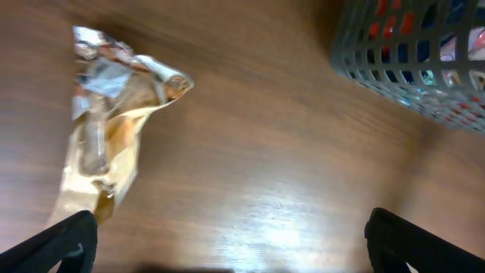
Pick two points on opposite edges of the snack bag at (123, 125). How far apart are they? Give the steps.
Real size ~ 18.2 cm
Edges: (112, 215), (133, 52)
Size in the image = sqrt((133 - 112)**2 + (215 - 52)**2) = 164 px
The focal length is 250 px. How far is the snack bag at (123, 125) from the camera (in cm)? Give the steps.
Distance = focal length * real size / size in the image = 250 * 18.2 / 164 = 27.7 cm
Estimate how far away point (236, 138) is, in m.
0.368
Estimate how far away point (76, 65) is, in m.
0.280
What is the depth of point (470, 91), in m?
0.222
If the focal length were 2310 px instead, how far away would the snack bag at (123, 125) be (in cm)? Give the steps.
Distance = focal length * real size / size in the image = 2310 * 18.2 / 164 = 256.4 cm
